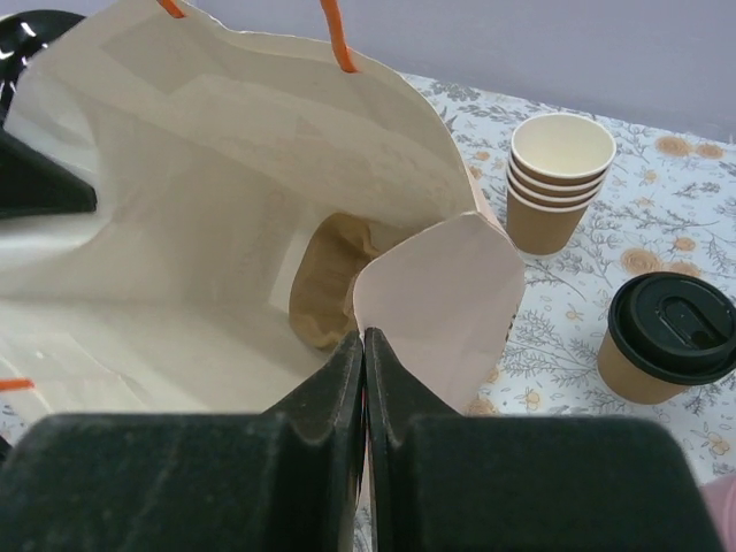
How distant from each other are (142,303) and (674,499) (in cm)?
26.9

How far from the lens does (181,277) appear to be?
0.271 meters

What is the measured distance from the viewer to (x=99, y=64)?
18.8 cm

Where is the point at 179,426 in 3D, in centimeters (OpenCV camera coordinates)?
(-1.4, 1.1, 3.4)

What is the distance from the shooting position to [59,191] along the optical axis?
196 millimetres

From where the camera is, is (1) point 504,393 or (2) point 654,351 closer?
(2) point 654,351

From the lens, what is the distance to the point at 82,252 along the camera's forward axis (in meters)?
0.219

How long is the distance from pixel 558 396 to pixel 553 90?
0.457m

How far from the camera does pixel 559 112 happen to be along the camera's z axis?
629 millimetres

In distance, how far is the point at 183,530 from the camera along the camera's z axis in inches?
1.16

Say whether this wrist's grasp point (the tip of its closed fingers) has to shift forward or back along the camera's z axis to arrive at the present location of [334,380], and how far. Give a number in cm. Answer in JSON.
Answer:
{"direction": "back", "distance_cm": 5.0}

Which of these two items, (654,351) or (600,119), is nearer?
(654,351)

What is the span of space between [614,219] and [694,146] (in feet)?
0.556

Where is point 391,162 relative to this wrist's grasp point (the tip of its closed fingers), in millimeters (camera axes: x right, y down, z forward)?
(12, -74, 60)

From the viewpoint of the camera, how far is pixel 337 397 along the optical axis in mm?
89

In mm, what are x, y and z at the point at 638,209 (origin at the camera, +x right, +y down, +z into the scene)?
(308, -81, 510)

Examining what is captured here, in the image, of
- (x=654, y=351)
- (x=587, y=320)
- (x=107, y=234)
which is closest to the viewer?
(x=107, y=234)

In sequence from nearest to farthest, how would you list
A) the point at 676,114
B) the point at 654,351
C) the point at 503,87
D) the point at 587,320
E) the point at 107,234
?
the point at 107,234 → the point at 654,351 → the point at 587,320 → the point at 676,114 → the point at 503,87

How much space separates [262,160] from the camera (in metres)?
0.246

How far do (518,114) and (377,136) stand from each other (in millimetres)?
509

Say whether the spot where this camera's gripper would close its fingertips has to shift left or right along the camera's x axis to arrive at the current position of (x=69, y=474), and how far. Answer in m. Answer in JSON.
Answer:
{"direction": "left", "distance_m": 0.020}

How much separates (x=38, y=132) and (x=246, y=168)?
9.5 cm

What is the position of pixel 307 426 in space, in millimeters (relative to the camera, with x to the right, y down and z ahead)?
(-10, 23, 73)

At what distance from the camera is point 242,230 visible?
280mm

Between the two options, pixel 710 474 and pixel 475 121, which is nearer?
pixel 710 474

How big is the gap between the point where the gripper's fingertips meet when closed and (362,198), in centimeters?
11.4

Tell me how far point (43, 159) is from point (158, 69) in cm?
6.2
